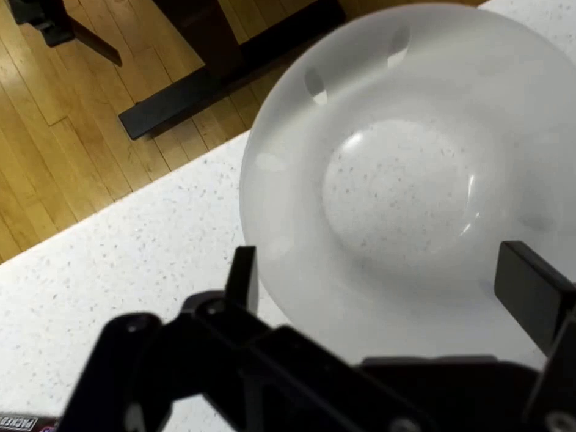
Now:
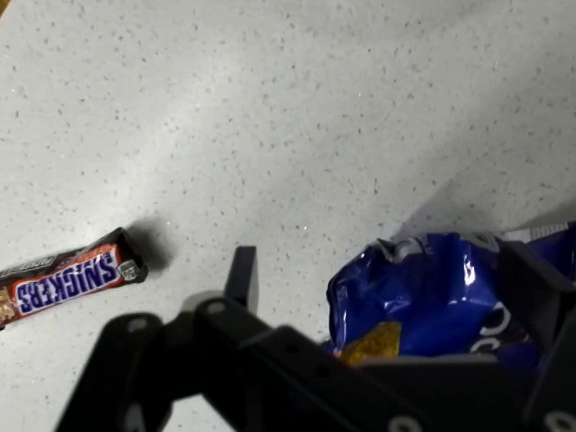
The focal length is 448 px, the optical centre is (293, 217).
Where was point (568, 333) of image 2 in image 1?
on the gripper
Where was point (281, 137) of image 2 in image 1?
hidden
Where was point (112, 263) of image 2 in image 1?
out of view
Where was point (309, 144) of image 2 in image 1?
hidden
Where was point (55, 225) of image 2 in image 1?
[44, 391]
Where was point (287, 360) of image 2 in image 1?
on the gripper
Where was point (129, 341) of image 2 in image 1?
on the gripper
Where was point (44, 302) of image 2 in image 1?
out of view
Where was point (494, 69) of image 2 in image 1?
hidden
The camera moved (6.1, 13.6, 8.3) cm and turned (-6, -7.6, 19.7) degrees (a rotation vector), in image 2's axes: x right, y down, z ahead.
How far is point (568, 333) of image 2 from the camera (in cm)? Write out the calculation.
Match in image 1: it moves with the camera, so can't triangulate
Estimated depth ~ 9.5 cm
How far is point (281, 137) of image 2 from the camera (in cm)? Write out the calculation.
Match in image 1: hidden, so can't triangulate
Estimated depth ~ 26.0 cm
